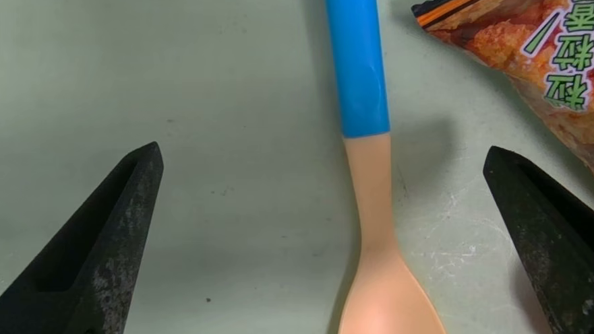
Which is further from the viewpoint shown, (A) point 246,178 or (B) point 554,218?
(A) point 246,178

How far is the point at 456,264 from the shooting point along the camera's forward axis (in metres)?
0.151

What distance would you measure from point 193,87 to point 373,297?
93mm

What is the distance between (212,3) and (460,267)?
0.121m

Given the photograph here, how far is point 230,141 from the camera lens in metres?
0.145

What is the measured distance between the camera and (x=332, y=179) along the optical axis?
5.76 inches

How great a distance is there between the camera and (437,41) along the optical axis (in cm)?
13.9

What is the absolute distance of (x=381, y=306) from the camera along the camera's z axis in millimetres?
149

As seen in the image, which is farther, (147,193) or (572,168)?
(572,168)

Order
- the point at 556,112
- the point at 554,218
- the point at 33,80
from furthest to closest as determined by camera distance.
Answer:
the point at 33,80 → the point at 556,112 → the point at 554,218

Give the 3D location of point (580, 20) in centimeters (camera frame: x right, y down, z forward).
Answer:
(6.6, -3.4, 10.1)

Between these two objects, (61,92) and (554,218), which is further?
(61,92)

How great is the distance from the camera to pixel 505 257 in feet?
0.494

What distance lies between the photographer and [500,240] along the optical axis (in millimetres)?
150

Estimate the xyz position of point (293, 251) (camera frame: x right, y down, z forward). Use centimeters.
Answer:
(-0.1, 2.9, 15.1)

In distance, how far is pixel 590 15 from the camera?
100mm

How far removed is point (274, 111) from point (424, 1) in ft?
0.193

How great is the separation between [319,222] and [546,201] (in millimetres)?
72

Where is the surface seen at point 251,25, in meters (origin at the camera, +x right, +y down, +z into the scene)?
(-0.015, -0.045, 0.139)

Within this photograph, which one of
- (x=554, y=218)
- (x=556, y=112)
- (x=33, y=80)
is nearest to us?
(x=554, y=218)

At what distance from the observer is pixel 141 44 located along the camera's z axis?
140 millimetres

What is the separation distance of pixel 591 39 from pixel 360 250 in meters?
0.089

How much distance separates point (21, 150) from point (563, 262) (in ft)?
0.525
